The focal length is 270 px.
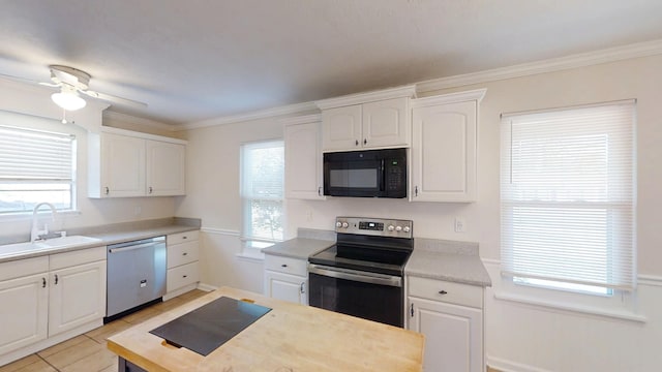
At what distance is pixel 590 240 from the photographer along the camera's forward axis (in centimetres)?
195

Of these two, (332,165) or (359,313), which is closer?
(359,313)

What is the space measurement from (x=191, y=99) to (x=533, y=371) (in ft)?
12.9

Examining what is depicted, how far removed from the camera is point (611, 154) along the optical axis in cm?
189

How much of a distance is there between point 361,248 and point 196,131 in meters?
3.00

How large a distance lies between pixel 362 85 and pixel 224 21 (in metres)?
1.32

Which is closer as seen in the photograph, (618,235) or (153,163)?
(618,235)

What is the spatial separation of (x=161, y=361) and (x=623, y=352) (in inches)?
112

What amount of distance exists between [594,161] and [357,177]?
5.71ft

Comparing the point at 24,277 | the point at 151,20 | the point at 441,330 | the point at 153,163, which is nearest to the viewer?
the point at 151,20

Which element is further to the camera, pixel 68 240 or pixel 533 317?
pixel 68 240

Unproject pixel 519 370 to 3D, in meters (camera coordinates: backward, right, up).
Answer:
(-2.08, 1.48, -1.45)

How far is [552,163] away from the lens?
205 cm

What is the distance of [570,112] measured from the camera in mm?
2002

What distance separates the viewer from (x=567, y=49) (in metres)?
1.84

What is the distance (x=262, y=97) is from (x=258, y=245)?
185cm

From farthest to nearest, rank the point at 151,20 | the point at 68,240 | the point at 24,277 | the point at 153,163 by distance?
the point at 153,163 > the point at 68,240 > the point at 24,277 > the point at 151,20

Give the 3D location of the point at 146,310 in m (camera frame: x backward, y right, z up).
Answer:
(-3.17, -2.20, -1.49)

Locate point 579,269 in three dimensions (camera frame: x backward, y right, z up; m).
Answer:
(-1.97, 1.84, -0.62)

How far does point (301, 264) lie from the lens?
90.0 inches

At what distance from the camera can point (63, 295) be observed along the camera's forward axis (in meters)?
2.50

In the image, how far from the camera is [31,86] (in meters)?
2.52

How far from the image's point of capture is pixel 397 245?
96.7 inches
